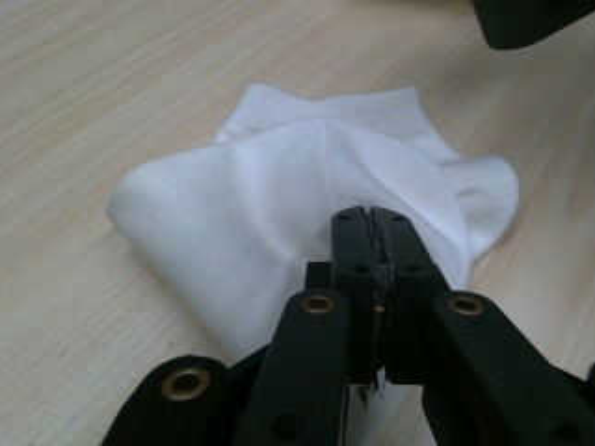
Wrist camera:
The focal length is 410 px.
With the crumpled white sock at (311,203) as zero, what's the depth of the surface at (382,25)? Answer: About 7.8 cm.
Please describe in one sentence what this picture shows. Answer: A black robotic gripper with its jaws closed is positioned in front of a white fabric item, which appears to be a sock, lying on a wood-grain surface.
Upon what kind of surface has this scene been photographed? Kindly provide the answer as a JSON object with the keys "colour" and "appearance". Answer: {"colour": "light beige", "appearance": "wood grain"}
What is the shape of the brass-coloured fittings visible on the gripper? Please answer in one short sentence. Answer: They are round and ring-shaped.
